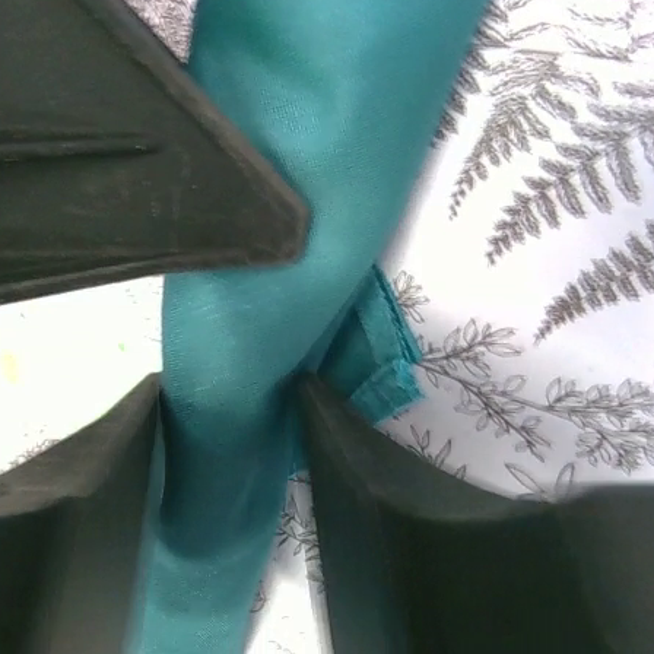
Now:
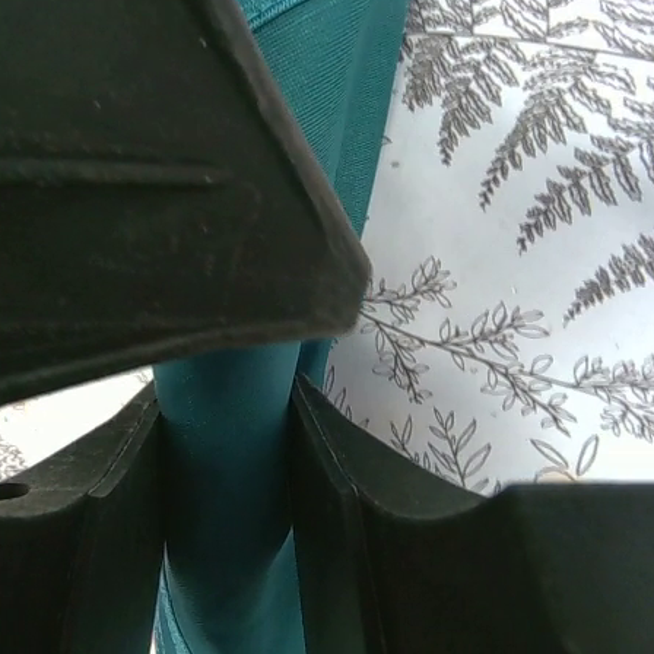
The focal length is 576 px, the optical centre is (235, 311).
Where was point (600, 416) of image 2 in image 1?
[575, 443]
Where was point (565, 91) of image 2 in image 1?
[528, 97]
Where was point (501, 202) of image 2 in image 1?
[468, 214]
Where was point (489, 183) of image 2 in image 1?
[456, 195]
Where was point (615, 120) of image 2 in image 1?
[579, 126]
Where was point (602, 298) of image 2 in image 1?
[573, 317]
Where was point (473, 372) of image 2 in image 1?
[447, 391]
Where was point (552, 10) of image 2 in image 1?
[511, 14]
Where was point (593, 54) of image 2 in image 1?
[555, 58]
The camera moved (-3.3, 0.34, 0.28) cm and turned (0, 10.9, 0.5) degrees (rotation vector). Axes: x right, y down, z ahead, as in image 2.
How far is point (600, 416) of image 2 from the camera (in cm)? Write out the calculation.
Same point in image 1: (575, 443)
Lens distortion: small
Corrected for the turn = (575, 443) rotated by (0, -10.9, -0.5) degrees = (442, 429)
Disparity in x = 442 - 600 = -158 px
Pixels from centre = 442 - 235 = 207 px
Depth = (focal length · move right - pixels from centre · move ahead) / disparity = (576 · (-3.3) - 207 · 0.28) / (-158) = (-1900.8 - 57.96) / (-158) = -1958.76 / (-158) = 12.4 cm
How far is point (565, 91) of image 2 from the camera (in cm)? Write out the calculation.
Same point in image 1: (528, 97)
Lens distortion: small
Corrected for the turn = (528, 97) rotated by (0, -10.9, -0.5) degrees = (399, 111)
Disparity in x = 399 - 565 = -166 px
Pixels from centre = 399 - 235 = 164 px
Depth = (focal length · move right - pixels from centre · move ahead) / disparity = (576 · (-3.3) - 164 · 0.28) / (-166) = (-1900.8 - 45.92) / (-166) = -1946.72 / (-166) = 11.7 cm
